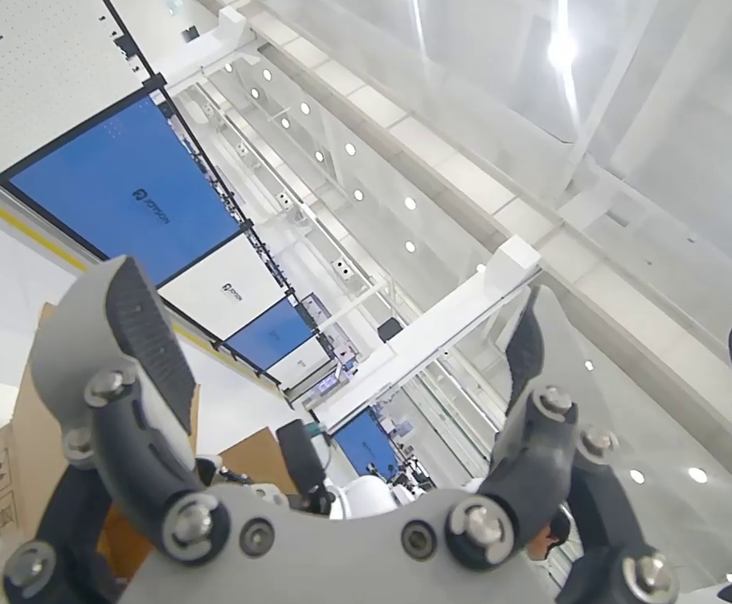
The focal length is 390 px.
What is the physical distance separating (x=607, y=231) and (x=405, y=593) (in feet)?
17.77

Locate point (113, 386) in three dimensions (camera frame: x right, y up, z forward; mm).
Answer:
(-51, -18, 75)

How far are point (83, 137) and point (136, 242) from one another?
2.759ft

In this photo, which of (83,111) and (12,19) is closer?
(12,19)

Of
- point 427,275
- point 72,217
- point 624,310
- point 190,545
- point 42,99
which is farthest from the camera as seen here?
point 427,275

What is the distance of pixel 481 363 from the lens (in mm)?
7216

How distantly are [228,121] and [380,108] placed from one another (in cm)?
354.3

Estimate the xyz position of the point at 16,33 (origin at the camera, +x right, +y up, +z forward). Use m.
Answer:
(-1.581, 1.206, 1.429)

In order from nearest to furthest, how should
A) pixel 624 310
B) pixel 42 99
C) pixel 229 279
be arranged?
pixel 42 99, pixel 229 279, pixel 624 310

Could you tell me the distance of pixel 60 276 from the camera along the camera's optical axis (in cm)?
206.8

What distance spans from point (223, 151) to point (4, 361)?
23.429 feet

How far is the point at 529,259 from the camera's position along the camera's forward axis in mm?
4901

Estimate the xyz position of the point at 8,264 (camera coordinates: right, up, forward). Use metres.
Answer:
(-1.741, 0.170, 1.671)

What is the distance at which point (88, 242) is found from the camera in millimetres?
2378

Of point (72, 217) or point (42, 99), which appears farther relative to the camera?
point (72, 217)

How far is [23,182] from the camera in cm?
189.1

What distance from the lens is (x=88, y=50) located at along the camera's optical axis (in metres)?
1.64

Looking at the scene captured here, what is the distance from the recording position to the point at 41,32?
1484 millimetres

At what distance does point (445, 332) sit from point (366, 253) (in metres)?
2.60

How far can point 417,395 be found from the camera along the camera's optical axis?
723.7 centimetres

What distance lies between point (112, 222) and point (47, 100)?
0.84m

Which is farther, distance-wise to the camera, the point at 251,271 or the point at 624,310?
the point at 624,310

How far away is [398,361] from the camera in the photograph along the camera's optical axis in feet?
18.94
